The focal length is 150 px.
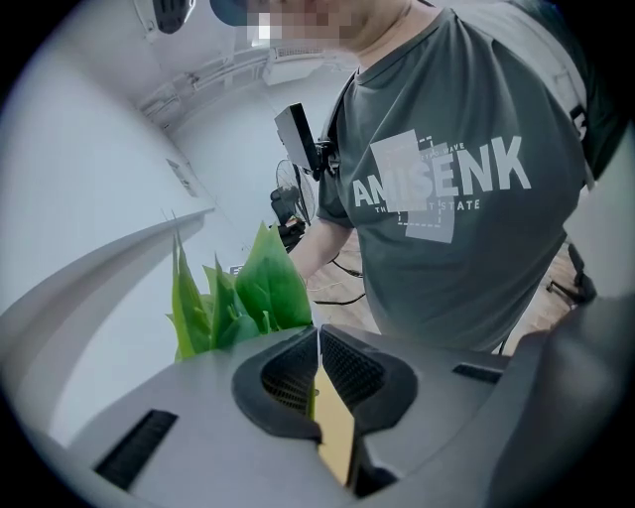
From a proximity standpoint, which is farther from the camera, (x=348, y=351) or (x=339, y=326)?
(x=339, y=326)

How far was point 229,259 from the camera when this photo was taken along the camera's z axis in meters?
1.738

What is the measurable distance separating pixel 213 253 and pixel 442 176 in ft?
6.020

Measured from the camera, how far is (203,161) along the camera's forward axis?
1879 mm

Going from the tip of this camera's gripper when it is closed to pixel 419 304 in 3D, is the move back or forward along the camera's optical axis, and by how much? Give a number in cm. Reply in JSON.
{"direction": "forward", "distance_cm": 4.4}

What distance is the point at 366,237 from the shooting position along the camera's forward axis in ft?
0.683

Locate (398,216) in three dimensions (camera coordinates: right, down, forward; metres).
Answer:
(0.088, -0.040, 0.152)

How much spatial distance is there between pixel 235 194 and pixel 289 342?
276.6cm

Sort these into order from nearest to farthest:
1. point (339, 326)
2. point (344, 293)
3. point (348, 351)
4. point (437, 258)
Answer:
1. point (348, 351)
2. point (339, 326)
3. point (437, 258)
4. point (344, 293)

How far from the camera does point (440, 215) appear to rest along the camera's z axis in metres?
0.111

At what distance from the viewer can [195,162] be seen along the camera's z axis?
1.833 m

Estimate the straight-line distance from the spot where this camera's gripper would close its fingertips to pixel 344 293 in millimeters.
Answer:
1551

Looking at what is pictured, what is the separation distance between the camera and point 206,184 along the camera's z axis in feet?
6.609

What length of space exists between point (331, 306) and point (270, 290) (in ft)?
4.990

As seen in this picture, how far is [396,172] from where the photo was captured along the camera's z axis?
131mm

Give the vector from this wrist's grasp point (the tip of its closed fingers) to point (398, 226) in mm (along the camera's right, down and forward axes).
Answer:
(82, -83, 46)

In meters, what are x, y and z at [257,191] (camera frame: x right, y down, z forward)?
(-1.047, -1.048, 2.352)

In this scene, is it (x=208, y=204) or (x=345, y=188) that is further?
(x=208, y=204)

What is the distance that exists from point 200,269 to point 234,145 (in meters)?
2.196

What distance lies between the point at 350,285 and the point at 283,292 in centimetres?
160.7

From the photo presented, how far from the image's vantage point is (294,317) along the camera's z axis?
0.338 feet

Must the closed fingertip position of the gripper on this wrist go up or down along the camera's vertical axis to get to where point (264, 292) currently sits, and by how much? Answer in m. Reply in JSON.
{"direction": "up", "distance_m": 0.025}

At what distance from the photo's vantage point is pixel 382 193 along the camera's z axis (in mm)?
156

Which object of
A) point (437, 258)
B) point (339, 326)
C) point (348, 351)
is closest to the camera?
point (348, 351)

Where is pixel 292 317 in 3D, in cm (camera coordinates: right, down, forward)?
(-1.9, 4.7, 10.3)

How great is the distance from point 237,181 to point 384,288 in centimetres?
275.8

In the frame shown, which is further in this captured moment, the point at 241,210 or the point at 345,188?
the point at 241,210
